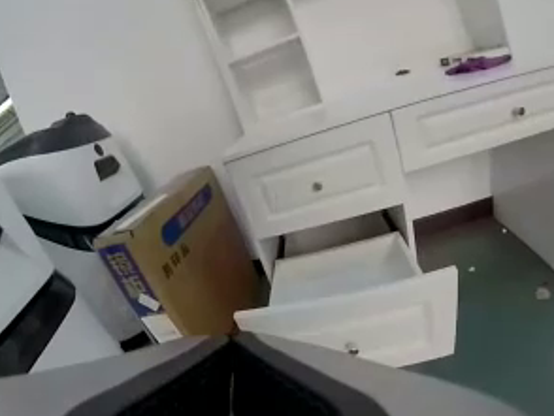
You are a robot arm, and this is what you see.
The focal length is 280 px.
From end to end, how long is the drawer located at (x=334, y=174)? About 0.377 m, I think.
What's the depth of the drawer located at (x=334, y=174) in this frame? Approximately 0.617 m.
